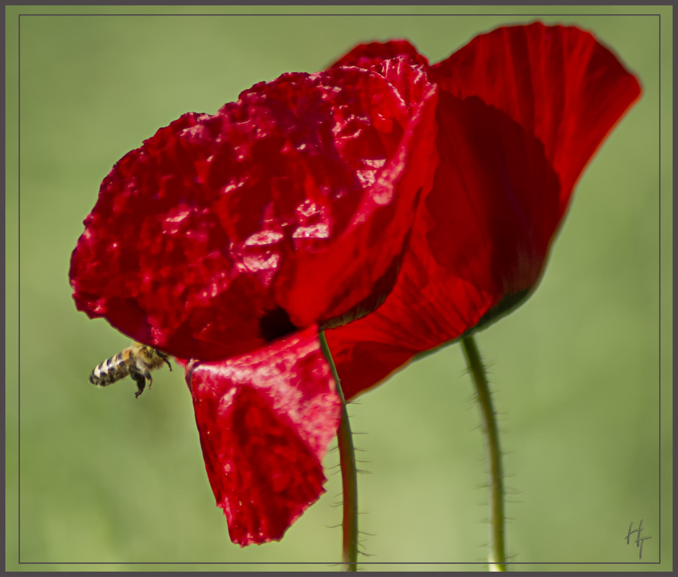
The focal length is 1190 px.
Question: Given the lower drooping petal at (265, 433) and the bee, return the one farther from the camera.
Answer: bee

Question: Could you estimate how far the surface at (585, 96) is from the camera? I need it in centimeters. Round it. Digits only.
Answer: 18

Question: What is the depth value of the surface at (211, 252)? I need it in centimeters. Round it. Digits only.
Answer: 17

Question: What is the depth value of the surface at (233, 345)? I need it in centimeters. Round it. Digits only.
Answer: 17

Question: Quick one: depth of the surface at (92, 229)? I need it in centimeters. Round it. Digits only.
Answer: 17

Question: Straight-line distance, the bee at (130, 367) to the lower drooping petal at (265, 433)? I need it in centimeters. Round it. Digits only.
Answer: 5

